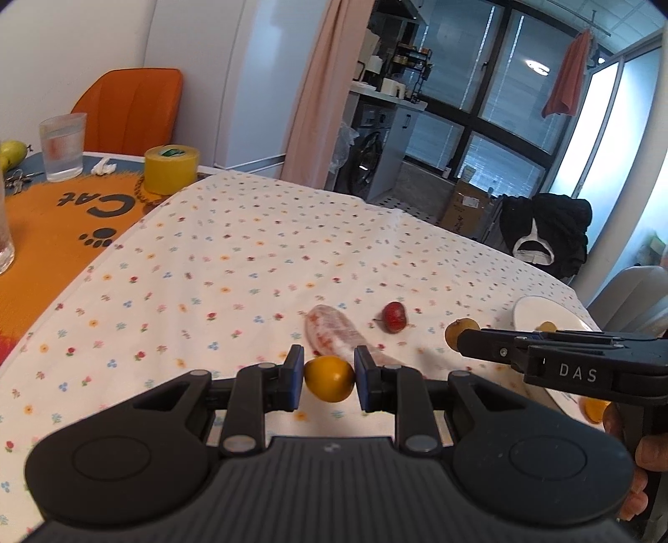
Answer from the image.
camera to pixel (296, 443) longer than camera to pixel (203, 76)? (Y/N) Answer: N
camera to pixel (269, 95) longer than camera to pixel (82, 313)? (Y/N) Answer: Y
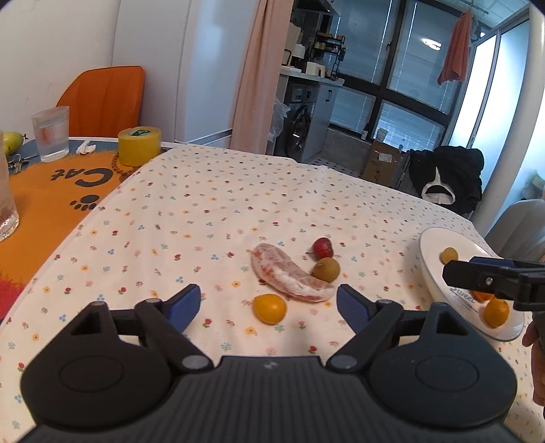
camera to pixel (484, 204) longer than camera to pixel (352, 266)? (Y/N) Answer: Y
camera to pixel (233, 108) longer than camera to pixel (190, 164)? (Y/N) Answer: Y
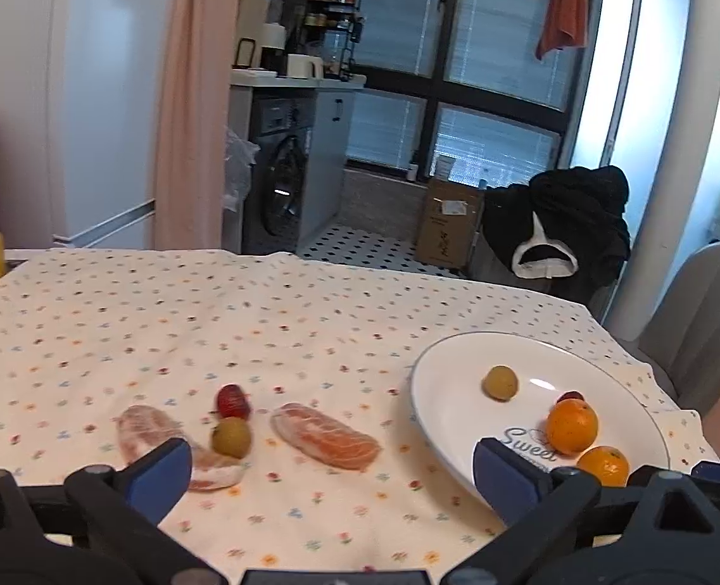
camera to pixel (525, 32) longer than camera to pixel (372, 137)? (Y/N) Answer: N
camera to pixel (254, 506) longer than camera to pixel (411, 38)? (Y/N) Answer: N
